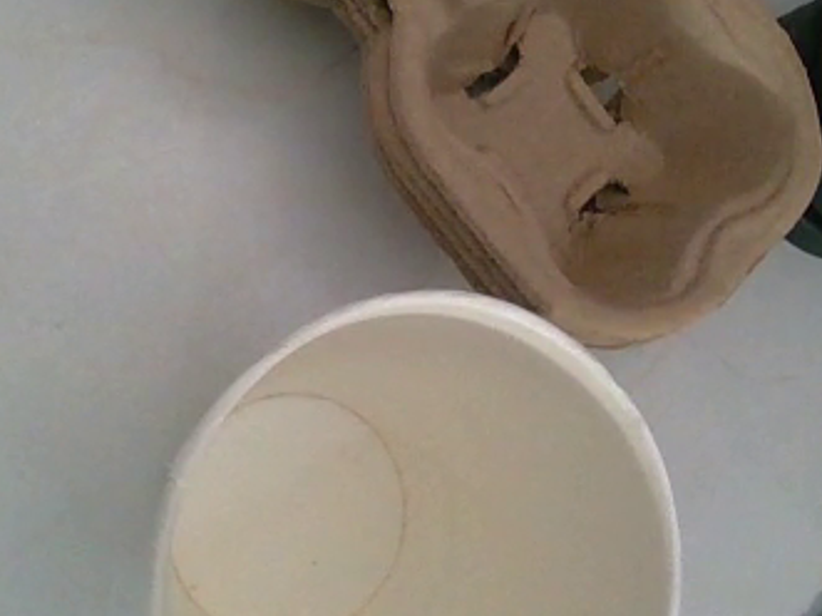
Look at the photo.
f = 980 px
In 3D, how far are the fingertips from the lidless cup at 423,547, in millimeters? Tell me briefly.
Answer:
Estimated at 160 mm.
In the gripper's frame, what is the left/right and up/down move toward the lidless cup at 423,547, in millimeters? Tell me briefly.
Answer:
The gripper should go 9 mm left and 109 mm down.
